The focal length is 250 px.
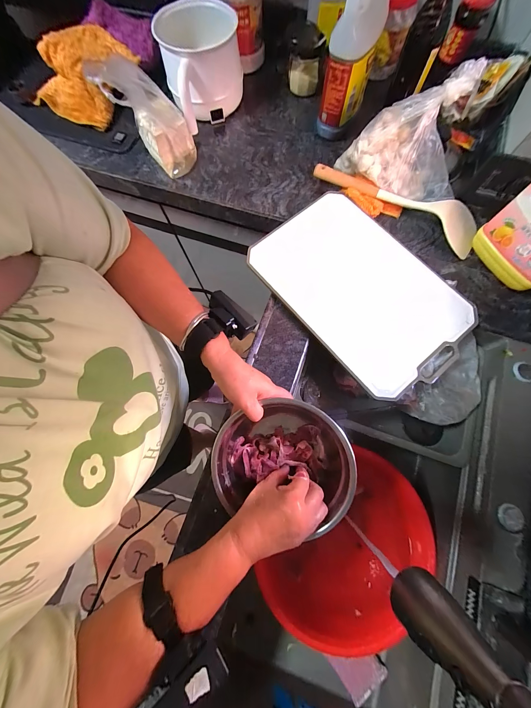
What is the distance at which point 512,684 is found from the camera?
0.152m

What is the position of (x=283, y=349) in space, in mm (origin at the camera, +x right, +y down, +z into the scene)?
(33, -8, 462)

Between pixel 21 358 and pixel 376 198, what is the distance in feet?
2.016

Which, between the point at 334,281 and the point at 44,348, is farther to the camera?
the point at 334,281

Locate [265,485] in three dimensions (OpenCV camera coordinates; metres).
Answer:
(-0.001, 0.167, 0.318)

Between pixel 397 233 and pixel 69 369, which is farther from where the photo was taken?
pixel 397 233

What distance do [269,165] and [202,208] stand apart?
7.35 inches

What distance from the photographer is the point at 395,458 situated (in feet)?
1.975

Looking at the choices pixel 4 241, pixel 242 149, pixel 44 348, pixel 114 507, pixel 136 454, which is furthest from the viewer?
pixel 242 149

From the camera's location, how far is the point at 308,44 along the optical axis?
0.577 m

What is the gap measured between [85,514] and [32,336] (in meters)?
0.156

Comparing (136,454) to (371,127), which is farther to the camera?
(371,127)

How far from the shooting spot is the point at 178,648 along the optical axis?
23.5 cm

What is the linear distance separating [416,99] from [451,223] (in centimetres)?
21.4

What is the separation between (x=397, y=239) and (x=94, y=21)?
2.791ft

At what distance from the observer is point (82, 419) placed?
215mm

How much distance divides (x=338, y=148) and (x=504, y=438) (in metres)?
0.680

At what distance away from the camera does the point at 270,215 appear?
0.543 m

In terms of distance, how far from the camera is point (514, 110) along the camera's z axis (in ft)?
1.642

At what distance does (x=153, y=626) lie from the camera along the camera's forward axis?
9.57 inches

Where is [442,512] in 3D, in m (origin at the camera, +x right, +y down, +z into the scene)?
(0.349, 0.314, 0.495)

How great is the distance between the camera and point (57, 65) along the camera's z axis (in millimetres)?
594

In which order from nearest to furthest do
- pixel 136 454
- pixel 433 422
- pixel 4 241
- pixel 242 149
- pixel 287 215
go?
pixel 4 241
pixel 136 454
pixel 433 422
pixel 287 215
pixel 242 149
